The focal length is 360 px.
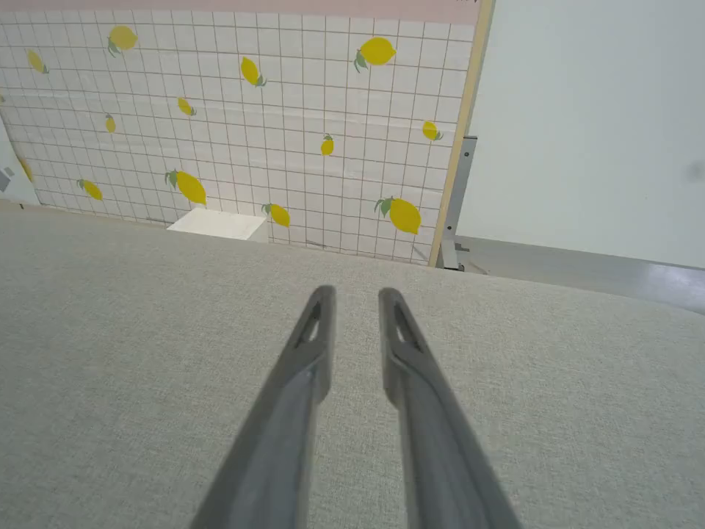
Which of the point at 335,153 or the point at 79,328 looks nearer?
the point at 79,328

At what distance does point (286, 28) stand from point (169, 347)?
0.720 meters

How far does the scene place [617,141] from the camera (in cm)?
89.4

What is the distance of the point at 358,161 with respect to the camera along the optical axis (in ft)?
2.807

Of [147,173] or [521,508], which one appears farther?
[147,173]

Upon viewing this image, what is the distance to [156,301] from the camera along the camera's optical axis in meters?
0.329

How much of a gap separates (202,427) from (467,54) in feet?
2.531

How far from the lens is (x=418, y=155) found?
0.823 metres

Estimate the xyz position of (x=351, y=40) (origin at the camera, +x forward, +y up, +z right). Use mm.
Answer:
(728, 456, -2)

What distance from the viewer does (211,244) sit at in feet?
1.440

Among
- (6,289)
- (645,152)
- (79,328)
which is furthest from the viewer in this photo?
(645,152)

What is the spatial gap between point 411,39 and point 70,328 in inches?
29.12

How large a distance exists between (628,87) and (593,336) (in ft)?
2.618

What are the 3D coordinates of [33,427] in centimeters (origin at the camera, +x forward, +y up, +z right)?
(21.8, -10.4, -20.3)

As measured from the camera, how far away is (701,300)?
41.82 inches

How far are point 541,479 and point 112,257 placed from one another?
1.454 ft

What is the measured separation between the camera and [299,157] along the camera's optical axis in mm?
880

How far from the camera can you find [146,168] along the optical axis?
980 millimetres

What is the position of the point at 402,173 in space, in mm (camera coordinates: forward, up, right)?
(850, 214, 117)

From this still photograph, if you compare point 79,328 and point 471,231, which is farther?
point 471,231

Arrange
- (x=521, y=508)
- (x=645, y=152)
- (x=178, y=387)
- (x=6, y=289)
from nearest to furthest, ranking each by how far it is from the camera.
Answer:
(x=521, y=508), (x=178, y=387), (x=6, y=289), (x=645, y=152)

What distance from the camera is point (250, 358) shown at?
279 mm

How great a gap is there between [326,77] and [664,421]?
781 millimetres
